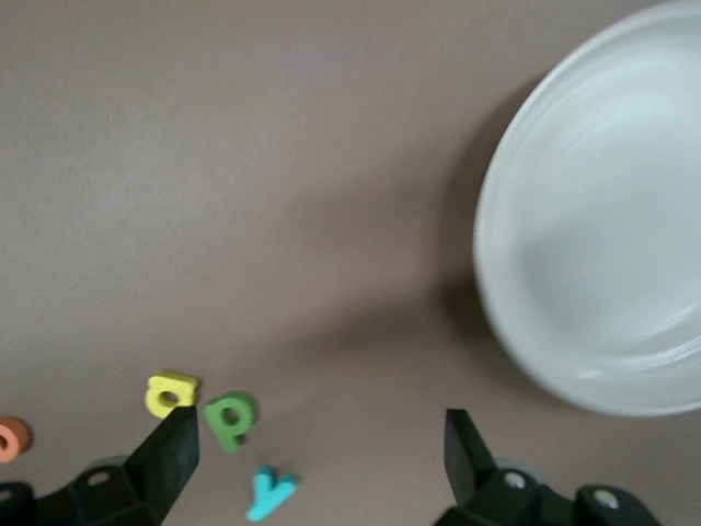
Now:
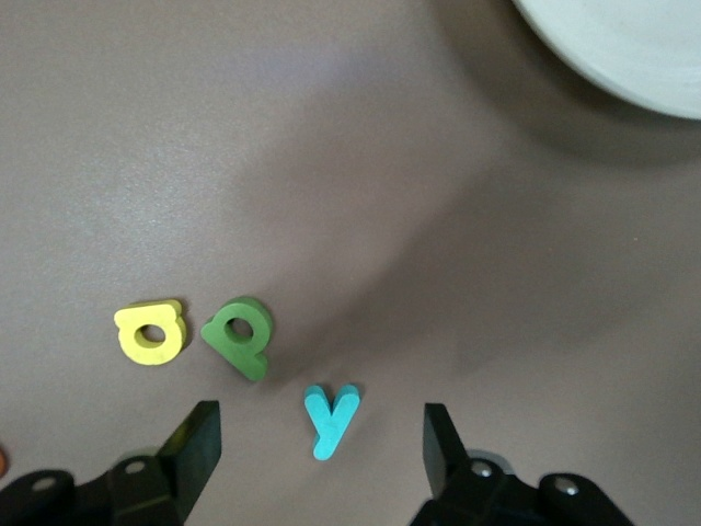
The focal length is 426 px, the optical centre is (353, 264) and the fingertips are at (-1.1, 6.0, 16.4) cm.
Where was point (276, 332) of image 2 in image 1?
[254, 425]
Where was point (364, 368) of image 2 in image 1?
[306, 465]
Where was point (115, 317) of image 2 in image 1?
[149, 380]
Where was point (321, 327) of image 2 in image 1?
[286, 430]
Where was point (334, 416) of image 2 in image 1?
[273, 494]
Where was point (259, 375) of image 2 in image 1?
[231, 450]
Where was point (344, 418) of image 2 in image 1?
[280, 497]
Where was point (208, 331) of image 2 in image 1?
[208, 410]
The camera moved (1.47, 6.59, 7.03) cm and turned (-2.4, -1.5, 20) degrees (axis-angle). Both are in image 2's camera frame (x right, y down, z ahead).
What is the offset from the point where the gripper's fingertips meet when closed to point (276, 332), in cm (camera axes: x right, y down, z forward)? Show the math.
In image 1: (254, 425)
Lens distortion: small
Corrected for the turn = (254, 425) rotated by (2.4, 1.5, -20) degrees = (324, 426)
Parallax in y = 426 − 332 = 94 px
Pixels from centre = 426 − 264 = 162 px
Depth = (focal length × move down − pixels from centre × move ahead) / parallax = (426 × 6.59 − 162 × 7.03) / 94 = (2807.34 − 1138.86) / 94 = 1668.48 / 94 = 17.7 cm
Right of the camera = (x − centre x) × depth / focal length = (276 − 353) × 17.7 / 426 = -3.2 cm
Down from the camera = (y − centre y) × depth / focal length = (332 − 264) × 17.7 / 426 = 2.8 cm
Offset = (right, down, depth) − fingertips = (-3.2, 2.8, 17.7) − (-1.1, 6.0, 16.4) = (-2.1, -3.2, 1.3) cm
Between the fingers? no
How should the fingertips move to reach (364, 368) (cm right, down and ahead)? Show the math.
In image 1: (306, 465)
Lens distortion: small
Corrected for the turn = (306, 465) rotated by (2.4, 1.5, -20) degrees = (385, 446)
Parallax in y = 446 − 368 = 78 px
Pixels from centre = 446 − 264 = 182 px
Depth = (focal length × move down − pixels from centre × move ahead) / parallax = (426 × 6.59 − 182 × 7.03) / 78 = (2807.34 − 1279.46) / 78 = 1527.88 / 78 = 19.6 cm
Right of the camera = (x − centre x) × depth / focal length = (364 − 353) × 19.6 / 426 = 0.5 cm
Down from the camera = (y − centre y) × depth / focal length = (368 − 264) × 19.6 / 426 = 4.8 cm
Offset = (right, down, depth) − fingertips = (0.5, 4.8, 19.6) − (-1.1, 6.0, 16.4) = (1.6, -1.2, 3.2) cm
Between the fingers? no
